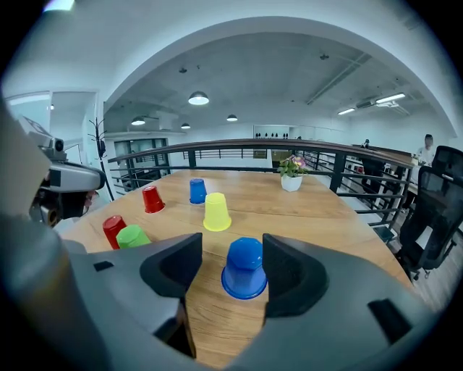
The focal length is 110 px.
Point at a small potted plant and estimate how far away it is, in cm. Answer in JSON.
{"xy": [291, 169], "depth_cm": 38.9}
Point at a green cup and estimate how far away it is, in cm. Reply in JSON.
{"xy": [137, 238], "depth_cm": 12.8}
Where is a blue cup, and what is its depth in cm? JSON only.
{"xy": [198, 192], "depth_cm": 36.1}
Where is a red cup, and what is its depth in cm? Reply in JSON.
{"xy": [152, 198], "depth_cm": 30.4}
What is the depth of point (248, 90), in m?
3.62
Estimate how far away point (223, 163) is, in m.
6.17
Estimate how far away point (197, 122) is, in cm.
557.4
